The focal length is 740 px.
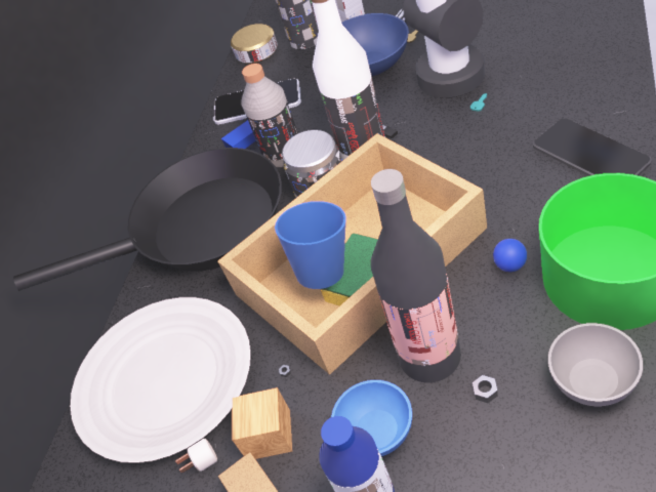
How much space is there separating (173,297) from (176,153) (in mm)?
637

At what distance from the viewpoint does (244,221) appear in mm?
1122

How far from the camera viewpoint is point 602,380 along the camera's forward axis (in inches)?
32.11

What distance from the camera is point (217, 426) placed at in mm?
902

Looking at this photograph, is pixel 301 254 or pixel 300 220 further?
pixel 300 220

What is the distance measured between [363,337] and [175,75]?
0.929 metres

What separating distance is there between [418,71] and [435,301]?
0.571 meters

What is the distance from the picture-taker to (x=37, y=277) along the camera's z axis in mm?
1056

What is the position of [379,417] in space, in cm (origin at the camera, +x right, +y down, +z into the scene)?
(6.0, 19.9, 85.3)

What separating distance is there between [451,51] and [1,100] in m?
0.691

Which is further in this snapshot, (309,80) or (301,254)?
(309,80)

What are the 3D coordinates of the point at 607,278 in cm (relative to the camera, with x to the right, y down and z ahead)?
(34.7, 4.0, 90.2)

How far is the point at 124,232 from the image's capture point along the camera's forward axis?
1430mm

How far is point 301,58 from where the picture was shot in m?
1.380

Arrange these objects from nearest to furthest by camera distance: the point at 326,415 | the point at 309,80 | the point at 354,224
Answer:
1. the point at 326,415
2. the point at 354,224
3. the point at 309,80

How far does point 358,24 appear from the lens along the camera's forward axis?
1338mm

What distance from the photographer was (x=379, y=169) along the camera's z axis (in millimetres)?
1095
